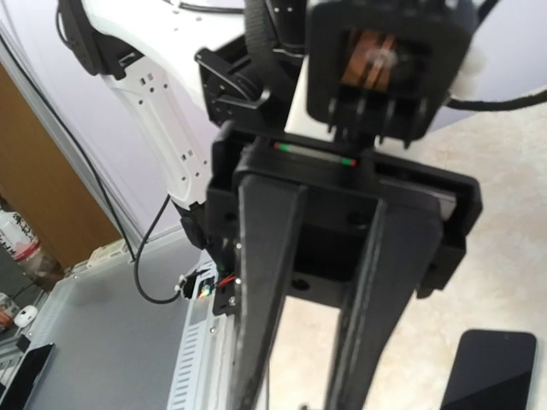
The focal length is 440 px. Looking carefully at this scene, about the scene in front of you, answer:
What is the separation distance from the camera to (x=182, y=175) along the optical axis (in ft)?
1.703

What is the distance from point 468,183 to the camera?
14.9 centimetres

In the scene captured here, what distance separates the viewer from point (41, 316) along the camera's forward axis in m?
0.833

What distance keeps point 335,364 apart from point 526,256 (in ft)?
1.297

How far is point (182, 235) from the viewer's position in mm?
839

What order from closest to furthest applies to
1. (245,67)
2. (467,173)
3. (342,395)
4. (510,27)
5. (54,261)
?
(342,395) → (245,67) → (467,173) → (510,27) → (54,261)

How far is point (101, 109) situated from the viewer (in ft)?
2.457

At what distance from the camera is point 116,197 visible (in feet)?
2.760

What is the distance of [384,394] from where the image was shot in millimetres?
375

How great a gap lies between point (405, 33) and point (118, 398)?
576mm

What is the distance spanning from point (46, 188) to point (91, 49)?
1.298 metres

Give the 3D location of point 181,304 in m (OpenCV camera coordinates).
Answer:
(-0.132, 0.150, 0.644)

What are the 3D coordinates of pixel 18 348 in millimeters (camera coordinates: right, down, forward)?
(-473, 269, 732)

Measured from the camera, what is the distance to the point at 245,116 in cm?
25.3

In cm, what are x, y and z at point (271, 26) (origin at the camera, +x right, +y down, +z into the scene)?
(0.1, -8.7, 20.3)

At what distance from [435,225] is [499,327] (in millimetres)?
314

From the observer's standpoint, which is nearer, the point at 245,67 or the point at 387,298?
the point at 387,298

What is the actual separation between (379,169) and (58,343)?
29.24 inches

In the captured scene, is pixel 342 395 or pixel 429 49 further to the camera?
pixel 342 395

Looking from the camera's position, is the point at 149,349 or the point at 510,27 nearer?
the point at 149,349

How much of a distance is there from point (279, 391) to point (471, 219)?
34.4cm

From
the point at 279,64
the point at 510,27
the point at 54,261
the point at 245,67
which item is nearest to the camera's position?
the point at 279,64

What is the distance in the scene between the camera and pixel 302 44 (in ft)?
0.640
